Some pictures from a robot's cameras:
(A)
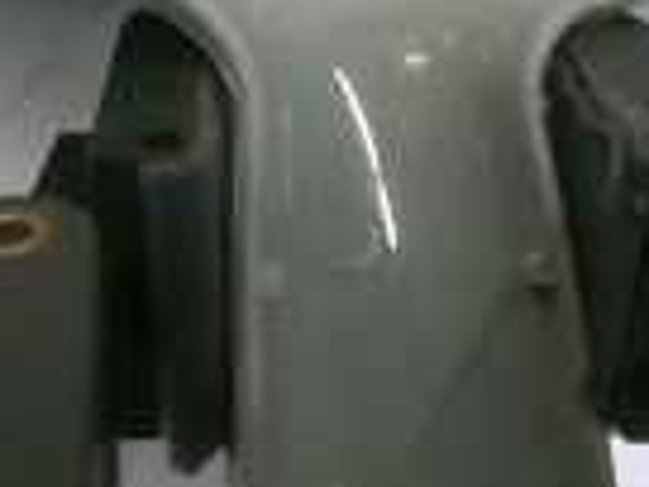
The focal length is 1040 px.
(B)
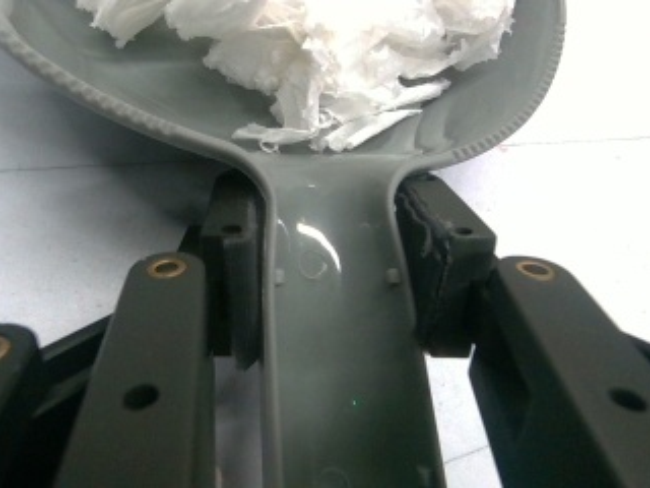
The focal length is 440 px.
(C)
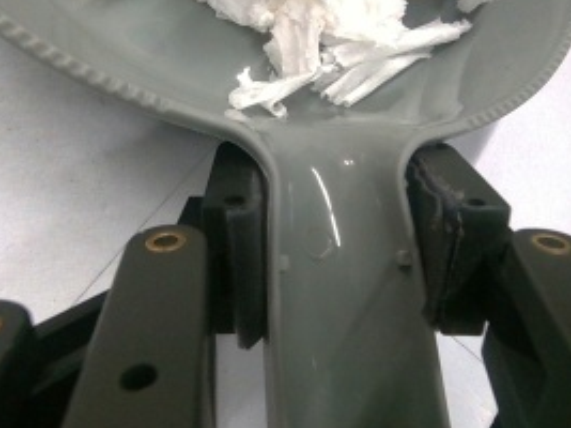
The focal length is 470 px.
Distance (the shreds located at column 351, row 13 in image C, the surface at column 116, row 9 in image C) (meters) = 0.057
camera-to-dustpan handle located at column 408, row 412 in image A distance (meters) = 0.086
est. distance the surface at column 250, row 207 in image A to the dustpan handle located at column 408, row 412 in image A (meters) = 0.021
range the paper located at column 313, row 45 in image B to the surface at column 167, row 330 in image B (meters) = 0.081
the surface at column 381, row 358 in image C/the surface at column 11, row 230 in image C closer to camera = surface at column 381, row 358 in image C
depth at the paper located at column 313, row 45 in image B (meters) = 0.111
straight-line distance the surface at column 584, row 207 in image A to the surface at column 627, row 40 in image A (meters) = 0.020
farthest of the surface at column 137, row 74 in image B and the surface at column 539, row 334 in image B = surface at column 137, row 74 in image B
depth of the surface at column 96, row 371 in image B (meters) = 0.054
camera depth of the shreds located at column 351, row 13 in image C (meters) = 0.119
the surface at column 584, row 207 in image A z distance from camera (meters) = 0.091
